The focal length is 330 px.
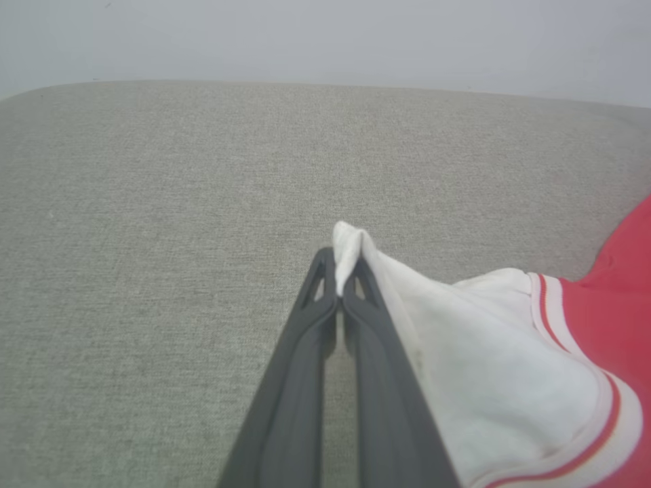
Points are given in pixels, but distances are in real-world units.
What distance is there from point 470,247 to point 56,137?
1.166 ft

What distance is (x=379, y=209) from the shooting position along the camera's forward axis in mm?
229

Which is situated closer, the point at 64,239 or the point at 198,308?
the point at 198,308

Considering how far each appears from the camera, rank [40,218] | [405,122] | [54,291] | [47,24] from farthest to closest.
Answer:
1. [47,24]
2. [405,122]
3. [40,218]
4. [54,291]

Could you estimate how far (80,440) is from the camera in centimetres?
14.4

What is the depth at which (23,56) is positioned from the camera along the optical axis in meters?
0.537

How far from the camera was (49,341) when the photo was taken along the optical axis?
0.170m

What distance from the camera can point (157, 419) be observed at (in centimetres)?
14.9

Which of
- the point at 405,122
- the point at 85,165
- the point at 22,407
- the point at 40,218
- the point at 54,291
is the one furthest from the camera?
the point at 405,122

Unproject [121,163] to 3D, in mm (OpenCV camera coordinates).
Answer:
(-158, -63, 265)

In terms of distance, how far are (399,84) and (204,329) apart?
1.749 feet

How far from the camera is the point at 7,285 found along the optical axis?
0.626 feet

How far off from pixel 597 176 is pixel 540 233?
0.111 meters

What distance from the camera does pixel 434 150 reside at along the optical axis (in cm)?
28.4

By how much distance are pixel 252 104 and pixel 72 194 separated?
0.184 meters

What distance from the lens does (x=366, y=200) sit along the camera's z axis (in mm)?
236

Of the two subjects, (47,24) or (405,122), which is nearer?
(405,122)

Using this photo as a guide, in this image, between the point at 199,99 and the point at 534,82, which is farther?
the point at 534,82

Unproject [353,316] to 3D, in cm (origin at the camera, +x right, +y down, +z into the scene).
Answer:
(0.7, 1.7, 7.7)

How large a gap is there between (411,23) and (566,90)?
1.067ft

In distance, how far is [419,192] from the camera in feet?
0.798

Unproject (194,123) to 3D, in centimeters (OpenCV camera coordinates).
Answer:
(-12.0, -11.2, 31.0)

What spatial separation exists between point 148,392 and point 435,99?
0.376 meters
